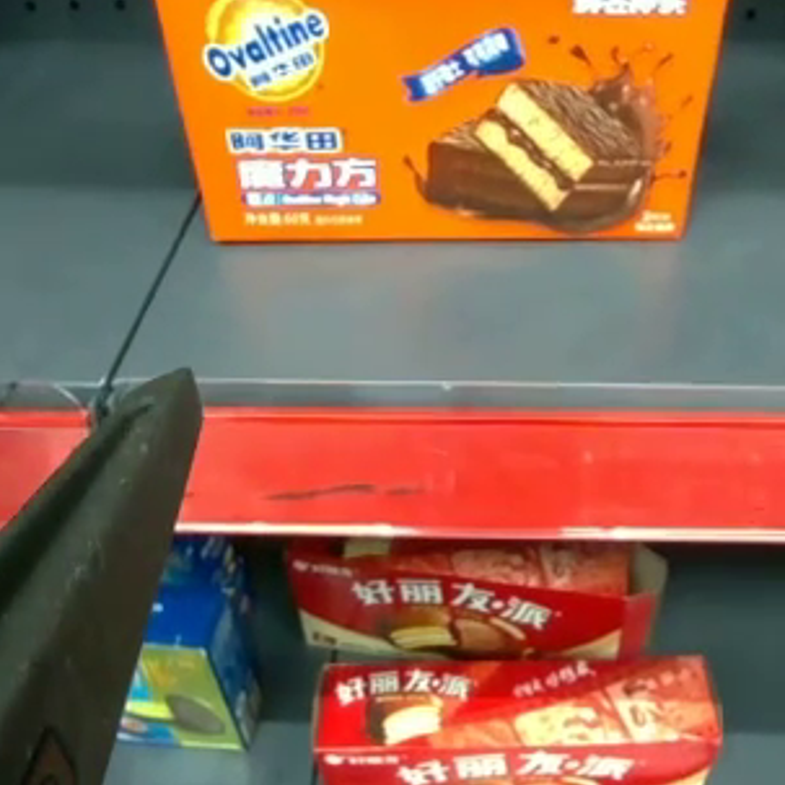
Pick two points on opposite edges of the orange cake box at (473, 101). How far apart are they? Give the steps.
Actual size ≈ 18.1 cm
Opposite edges: (180, 101), (705, 101)
Size in pixels = 705 − 180 = 525 px
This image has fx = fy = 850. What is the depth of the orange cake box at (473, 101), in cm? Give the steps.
Distance from the camera = focal length × actual size ÷ size in pixels = 850 × 18.1 ÷ 525 = 29.3 cm
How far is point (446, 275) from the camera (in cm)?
31.4
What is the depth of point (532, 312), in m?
0.301
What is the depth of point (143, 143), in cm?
37.9
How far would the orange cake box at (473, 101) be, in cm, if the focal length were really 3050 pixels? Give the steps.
Distance from the camera = focal length × actual size ÷ size in pixels = 3050 × 18.1 ÷ 525 = 105.2 cm
